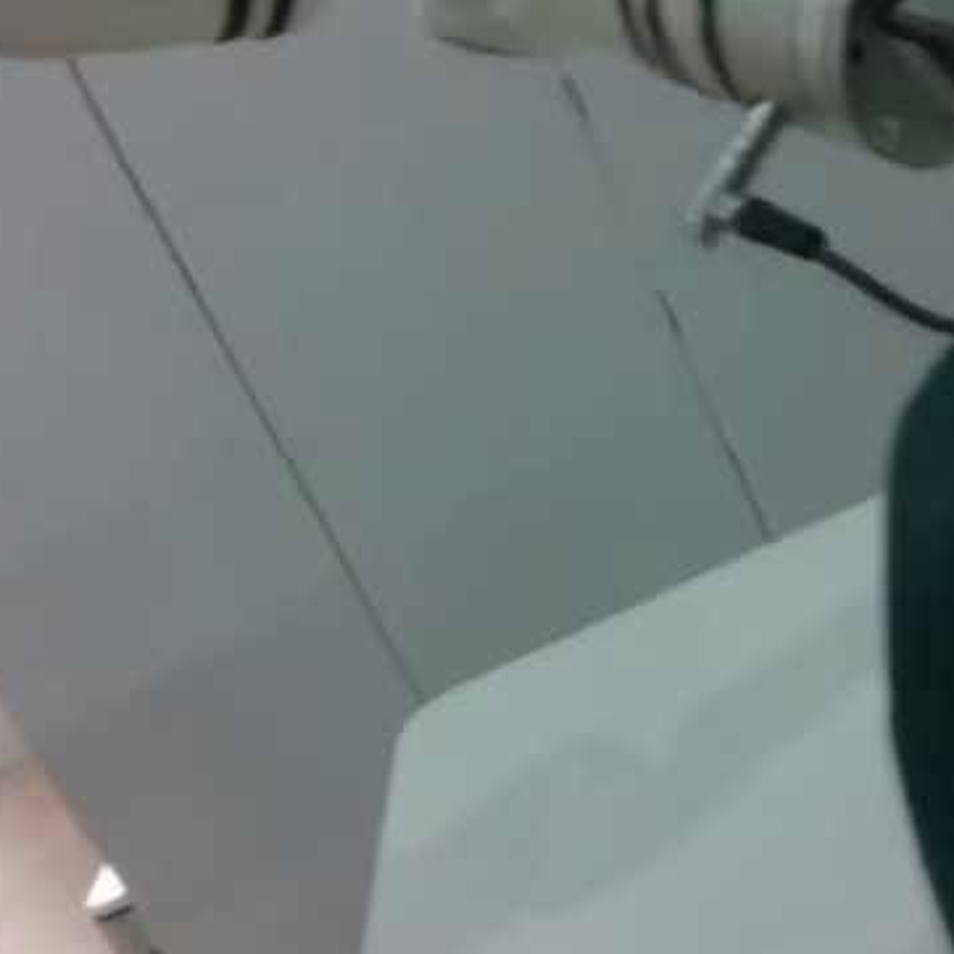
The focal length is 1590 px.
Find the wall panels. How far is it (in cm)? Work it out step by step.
Location: (341, 428)
Edges: (253, 387), (607, 210)
Apparent span = √((607 − 253)² + (387 − 210)²) = 396 px
Real span ≈ 31.7 cm
Distance = focal length × real span / apparent span = 1590 × 31.7 / 396 = 127.3 cm
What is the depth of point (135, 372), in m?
1.276
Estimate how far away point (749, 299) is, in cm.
127.9
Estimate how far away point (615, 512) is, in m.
1.355
